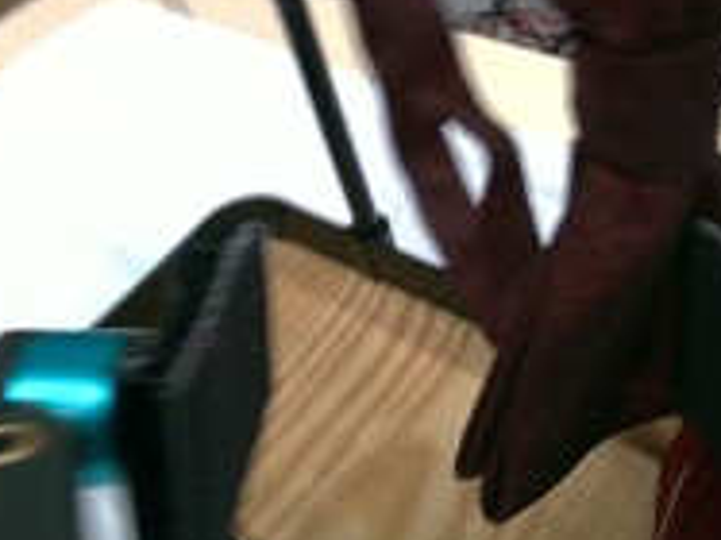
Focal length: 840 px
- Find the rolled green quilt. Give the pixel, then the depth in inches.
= not in view
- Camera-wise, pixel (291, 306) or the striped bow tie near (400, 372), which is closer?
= striped bow tie not found
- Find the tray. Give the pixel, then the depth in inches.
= (383, 468), 9 in
